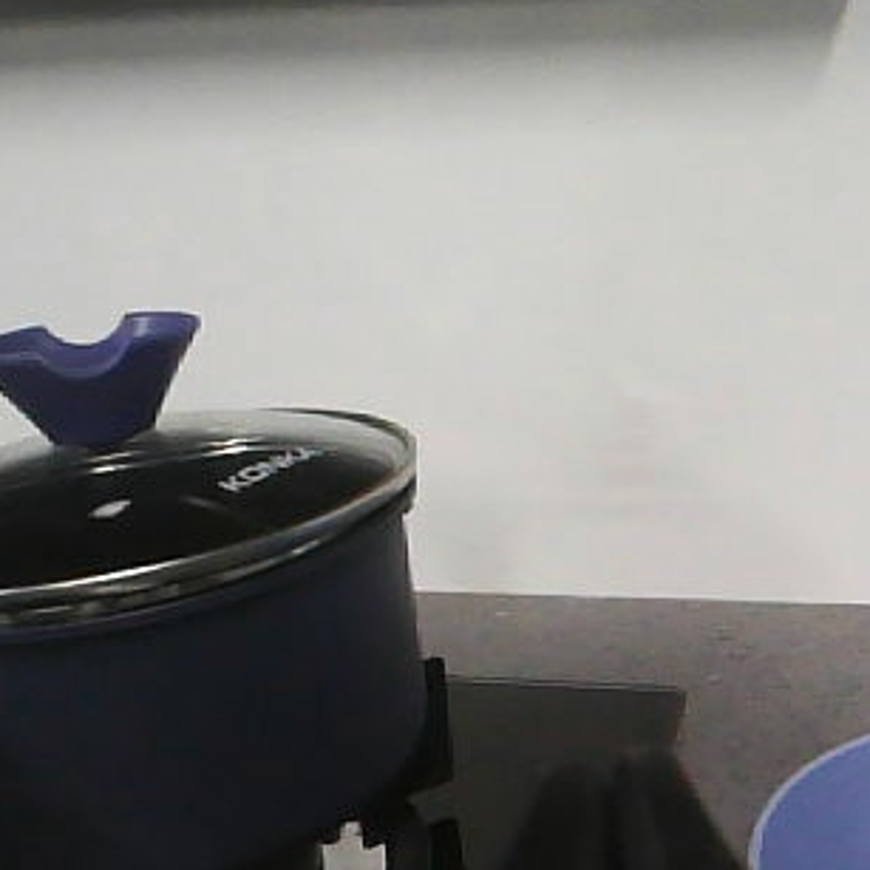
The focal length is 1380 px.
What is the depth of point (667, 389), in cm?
65.0
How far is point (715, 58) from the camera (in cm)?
59.9
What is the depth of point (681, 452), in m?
0.661
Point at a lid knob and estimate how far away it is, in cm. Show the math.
Location: (94, 395)
Edges: (81, 343), (95, 446)
Span in pixels = sqrt((95 - 81)^2 + (446 - 343)^2) = 104 px
True span ≈ 3.0 cm
Distance from the camera = focal length * true span / span in pixels = 1380 * 3.0 / 104 = 39.8 cm
